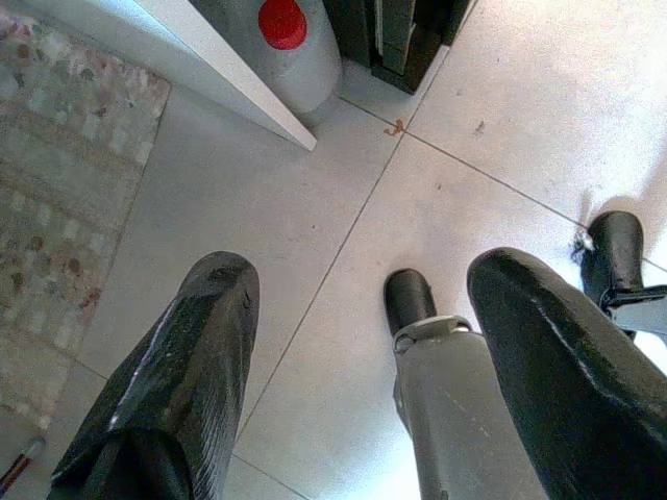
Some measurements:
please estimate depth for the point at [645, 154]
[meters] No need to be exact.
0.57

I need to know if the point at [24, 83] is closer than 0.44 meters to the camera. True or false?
False.

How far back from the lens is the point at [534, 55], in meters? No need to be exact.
0.58

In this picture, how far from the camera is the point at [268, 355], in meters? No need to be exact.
0.66

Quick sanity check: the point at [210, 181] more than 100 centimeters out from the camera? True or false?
False.

